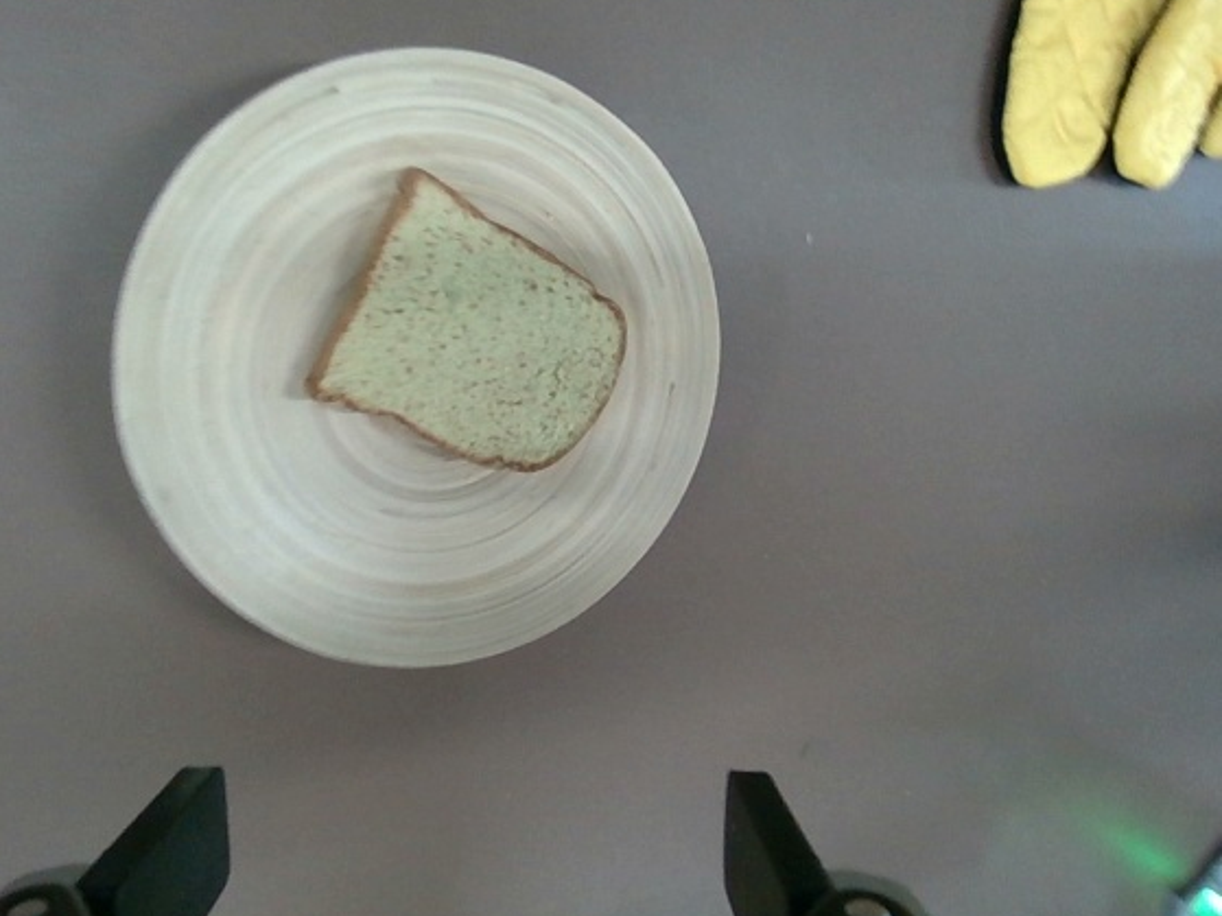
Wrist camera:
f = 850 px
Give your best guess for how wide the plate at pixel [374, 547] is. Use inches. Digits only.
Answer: 11.7
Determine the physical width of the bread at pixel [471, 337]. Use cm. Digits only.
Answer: 14.2
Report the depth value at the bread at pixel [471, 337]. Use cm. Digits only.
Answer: 41.4
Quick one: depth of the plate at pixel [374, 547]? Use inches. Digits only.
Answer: 17.5
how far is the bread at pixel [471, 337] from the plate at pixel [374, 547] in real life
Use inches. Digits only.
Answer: 4.8
